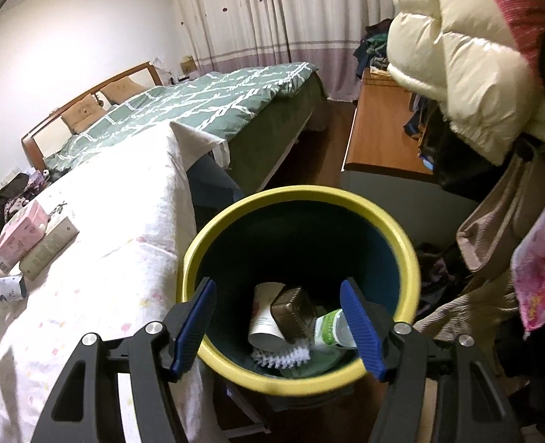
**Question:** Tell which is farther away: the brown tub at pixel [293, 311] or the spot at pixel [383, 126].
**Answer:** The spot at pixel [383, 126].

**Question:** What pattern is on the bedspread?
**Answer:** The bedspread has a white leafy pattern on green.

**Question:** Report the point-to-point distance between the yellow-rimmed bin at pixel [406, 248] and pixel [109, 74].
**Answer:** 127.7 in.

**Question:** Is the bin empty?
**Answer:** No, there are several items inside the bin.

**Question:** What distance is there between the paper cup at pixel [263, 317] and the green-labelled bottle at pixel [329, 327]?
**Answer:** 3.6 in.

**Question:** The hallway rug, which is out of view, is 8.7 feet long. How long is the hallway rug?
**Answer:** 8.7 feet

**Question:** Would you say the paper cup at pixel [263, 317] or the yellow-rimmed bin at pixel [406, 248] is farther from the camera?
**Answer:** The paper cup.

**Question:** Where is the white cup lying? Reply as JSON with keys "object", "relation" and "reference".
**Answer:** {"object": "white cup", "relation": "in", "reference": "round bin"}

